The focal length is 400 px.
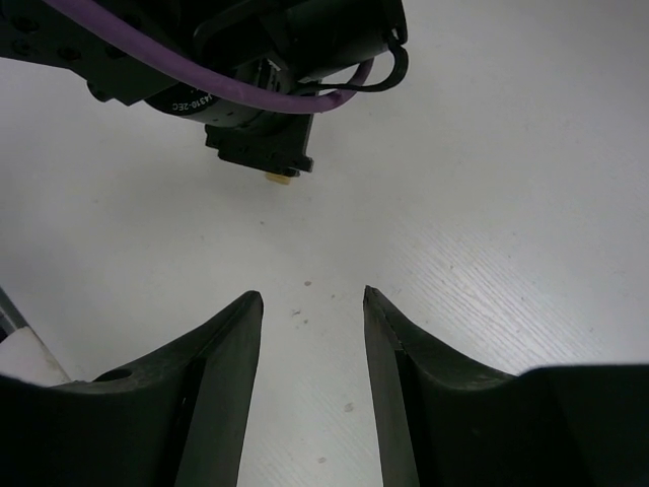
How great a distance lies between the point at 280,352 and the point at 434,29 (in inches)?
13.65

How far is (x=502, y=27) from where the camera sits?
396 mm

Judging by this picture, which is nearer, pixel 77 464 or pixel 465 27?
pixel 77 464

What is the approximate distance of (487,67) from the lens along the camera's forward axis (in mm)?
387

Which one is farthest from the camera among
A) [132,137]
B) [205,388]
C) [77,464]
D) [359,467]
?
[132,137]

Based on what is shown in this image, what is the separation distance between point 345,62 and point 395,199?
19.8 cm

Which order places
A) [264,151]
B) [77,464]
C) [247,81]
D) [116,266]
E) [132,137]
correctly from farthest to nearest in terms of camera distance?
[132,137] > [116,266] > [264,151] > [247,81] > [77,464]

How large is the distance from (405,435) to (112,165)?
0.401 meters

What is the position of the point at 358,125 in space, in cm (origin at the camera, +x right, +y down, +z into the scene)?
(3.0, -11.5, 38.1)

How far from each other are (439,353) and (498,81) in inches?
14.81

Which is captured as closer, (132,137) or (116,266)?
(116,266)

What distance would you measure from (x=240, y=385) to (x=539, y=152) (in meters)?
0.356

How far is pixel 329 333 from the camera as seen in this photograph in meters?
0.340

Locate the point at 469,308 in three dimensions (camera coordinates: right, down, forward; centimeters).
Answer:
(12.0, 5.3, 33.8)

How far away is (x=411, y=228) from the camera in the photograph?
356mm

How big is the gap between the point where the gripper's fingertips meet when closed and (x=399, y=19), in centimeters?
11.7

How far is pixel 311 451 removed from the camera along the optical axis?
1.051ft

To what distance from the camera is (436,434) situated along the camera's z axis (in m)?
0.054

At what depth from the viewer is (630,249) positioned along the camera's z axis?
341 millimetres

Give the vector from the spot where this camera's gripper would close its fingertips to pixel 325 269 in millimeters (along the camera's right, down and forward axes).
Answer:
(4, 1, 204)

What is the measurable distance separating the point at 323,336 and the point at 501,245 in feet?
0.568

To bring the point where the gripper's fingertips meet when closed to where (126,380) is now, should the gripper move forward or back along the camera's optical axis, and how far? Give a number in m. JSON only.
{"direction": "back", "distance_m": 0.081}

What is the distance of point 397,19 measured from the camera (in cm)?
16.1

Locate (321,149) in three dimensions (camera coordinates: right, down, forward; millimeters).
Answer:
(-4, -91, 378)

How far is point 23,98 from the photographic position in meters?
0.410

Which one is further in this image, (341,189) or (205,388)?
(341,189)

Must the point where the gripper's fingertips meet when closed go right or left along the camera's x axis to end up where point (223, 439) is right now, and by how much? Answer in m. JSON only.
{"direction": "left", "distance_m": 0.020}
